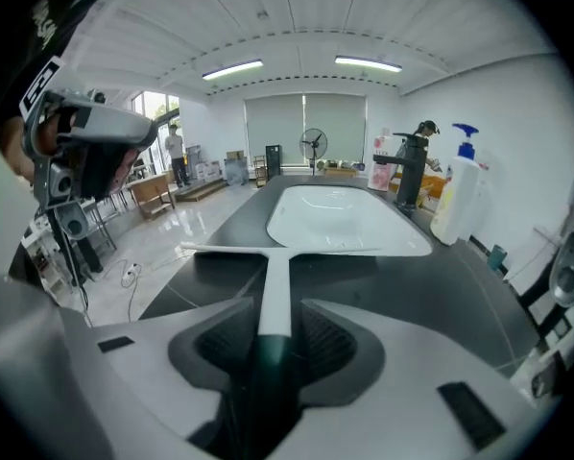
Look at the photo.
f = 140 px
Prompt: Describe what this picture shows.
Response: A gripper holds a pale T-shaped tool over a dark countertop with a white basin, a black faucet and a pump bottle, in a bright room with people in the background.

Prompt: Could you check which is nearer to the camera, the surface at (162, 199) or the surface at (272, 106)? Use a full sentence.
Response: Between the surface at (162, 199) and the surface at (272, 106), the one that comes first in depth is the surface at (162, 199).

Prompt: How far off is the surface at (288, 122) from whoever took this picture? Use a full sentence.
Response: The camera's distance to the surface at (288, 122) comes out to 3.43 metres.

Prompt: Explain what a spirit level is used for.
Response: A spirit level is used to check whether a surface is perfectly horizontal or vertical.

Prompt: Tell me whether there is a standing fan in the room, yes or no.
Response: Yes, there is.

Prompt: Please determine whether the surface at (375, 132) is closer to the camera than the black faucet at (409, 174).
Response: No.

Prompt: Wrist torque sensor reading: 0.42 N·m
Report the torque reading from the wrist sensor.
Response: 0.42 N·m

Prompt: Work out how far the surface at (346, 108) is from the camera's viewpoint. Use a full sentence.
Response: In this image, the depth of the surface at (346, 108) is roughly 3.04 metres.

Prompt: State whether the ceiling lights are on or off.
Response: The ceiling lights are on.

